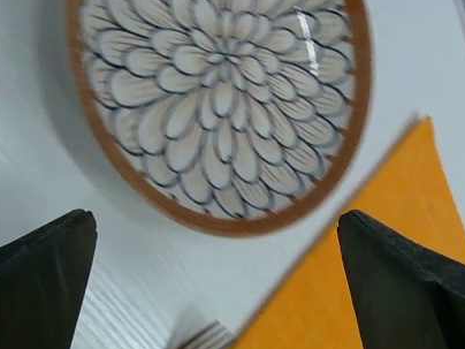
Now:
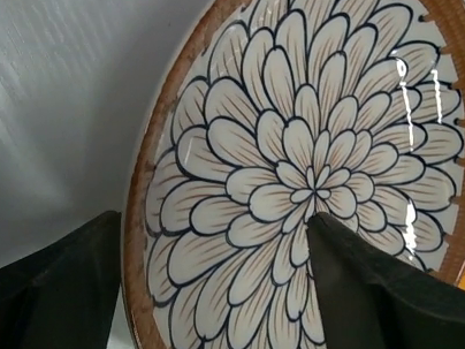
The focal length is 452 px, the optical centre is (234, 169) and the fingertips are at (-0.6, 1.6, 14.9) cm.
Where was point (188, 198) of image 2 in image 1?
[118, 42]
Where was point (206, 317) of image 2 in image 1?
[147, 139]
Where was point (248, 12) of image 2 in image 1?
out of view
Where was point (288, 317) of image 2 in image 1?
[220, 158]
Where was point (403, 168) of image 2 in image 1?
[303, 50]
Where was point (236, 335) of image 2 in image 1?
[175, 160]
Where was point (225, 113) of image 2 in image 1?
out of view
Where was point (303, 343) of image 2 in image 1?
[236, 180]
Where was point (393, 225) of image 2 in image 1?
[303, 96]
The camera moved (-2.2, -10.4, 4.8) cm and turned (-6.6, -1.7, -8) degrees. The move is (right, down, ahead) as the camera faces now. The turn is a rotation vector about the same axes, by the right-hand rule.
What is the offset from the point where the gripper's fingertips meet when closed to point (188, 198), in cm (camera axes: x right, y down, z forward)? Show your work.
In image 1: (118, 42)
Lens distortion: small
Without the rotation = (118, 42) rotated by (6.6, 1.7, 8) degrees = (151, -30)
Shift in y = -30 - 198 = -228 px
Pixels from centre = -30 - 169 = -199 px
Depth = (focal length · move down - pixels from centre · move ahead) / shift = (452 · (-10.4) - (-199) · 4.8) / (-228) = (-4700.8 - (-955.2)) / (-228) = -3745.6 / (-228) = 16.4 cm
Right of the camera = (x - centre x) · depth / focal length = (188 - 234) · 16.4 / 452 = -1.7 cm
Down from the camera = (y - centre y) · depth / focal length = (198 - 169) · 16.4 / 452 = 1.1 cm
From the fingertips = (right, down, depth) - fingertips = (-1.7, 1.1, 16.4) - (-0.6, 1.6, 14.9) = (-1.1, -0.5, 1.5) cm
If I closed now, would that point be between the fingertips? maybe
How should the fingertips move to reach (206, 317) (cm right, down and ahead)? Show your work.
In image 1: (147, 139)
Lens distortion: small
Without the rotation = (147, 139) rotated by (6.6, 1.7, 8) degrees = (168, 75)
Shift in y = 75 - 317 = -242 px
Pixels from centre = 75 - 169 = -94 px
Depth = (focal length · move down - pixels from centre · move ahead) / shift = (452 · (-10.4) - (-94) · 4.8) / (-242) = (-4700.8 - (-451.2)) / (-242) = -4249.6 / (-242) = 17.6 cm
Right of the camera = (x - centre x) · depth / focal length = (206 - 234) · 17.6 / 452 = -1.1 cm
Down from the camera = (y - centre y) · depth / focal length = (317 - 169) · 17.6 / 452 = 5.8 cm
From the fingertips = (right, down, depth) - fingertips = (-1.1, 5.8, 17.6) - (-0.6, 1.6, 14.9) = (-0.5, 4.2, 2.7) cm
If I closed now, would that point be between the fingertips? no
